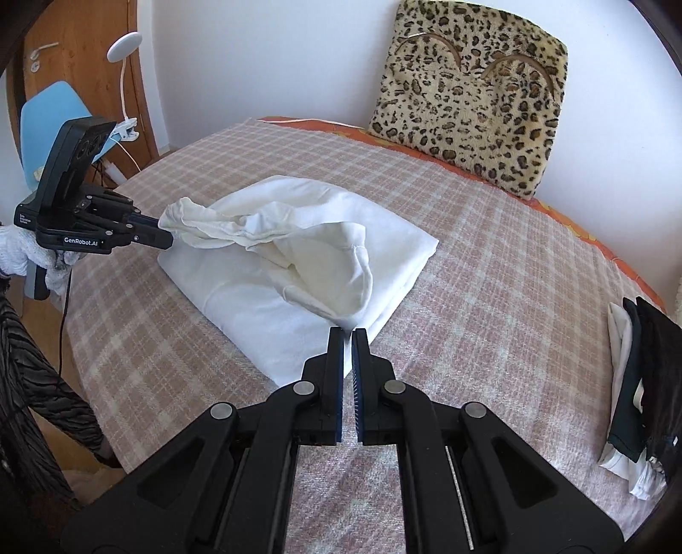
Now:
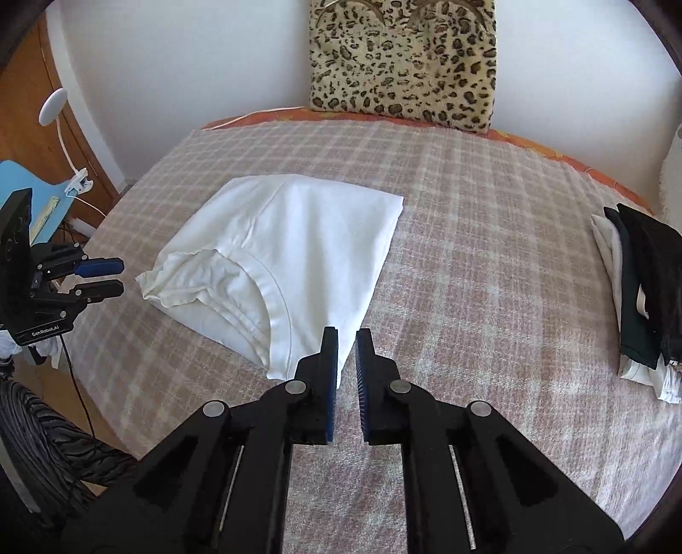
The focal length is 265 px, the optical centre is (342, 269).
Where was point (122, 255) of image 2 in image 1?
[148, 213]
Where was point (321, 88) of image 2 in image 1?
[384, 115]
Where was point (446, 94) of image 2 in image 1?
[501, 153]
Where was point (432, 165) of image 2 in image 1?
[472, 219]
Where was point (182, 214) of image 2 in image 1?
[217, 192]
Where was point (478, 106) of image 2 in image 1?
[528, 173]
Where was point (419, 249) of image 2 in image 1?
[441, 295]
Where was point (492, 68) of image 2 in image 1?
[550, 139]
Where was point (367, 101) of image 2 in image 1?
[424, 139]
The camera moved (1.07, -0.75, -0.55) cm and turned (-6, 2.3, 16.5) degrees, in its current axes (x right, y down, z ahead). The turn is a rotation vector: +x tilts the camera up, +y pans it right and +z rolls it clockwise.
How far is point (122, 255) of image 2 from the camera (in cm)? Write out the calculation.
Match in image 1: (148, 213)
Lens distortion: too large to triangulate
Estimated depth ≈ 31.7 cm
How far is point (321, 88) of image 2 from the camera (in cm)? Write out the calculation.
Match in image 1: (384, 115)
Lens distortion: too large to triangulate
Estimated depth ≈ 44.6 cm
